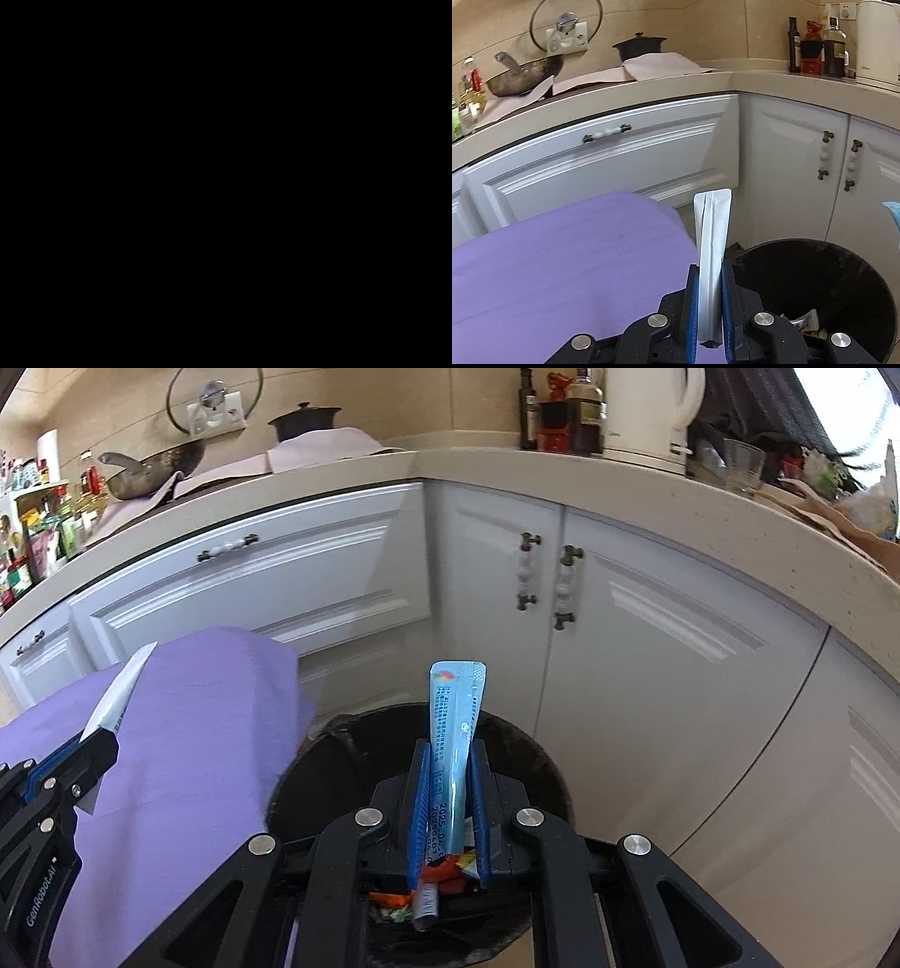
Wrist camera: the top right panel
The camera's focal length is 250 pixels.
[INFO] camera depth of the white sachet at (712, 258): 111 millimeters
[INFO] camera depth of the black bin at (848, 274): 310 millimeters
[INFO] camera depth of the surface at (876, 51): 415 millimeters
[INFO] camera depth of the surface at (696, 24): 1007 millimeters
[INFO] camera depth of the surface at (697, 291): 96 millimeters
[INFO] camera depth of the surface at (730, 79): 697 millimeters
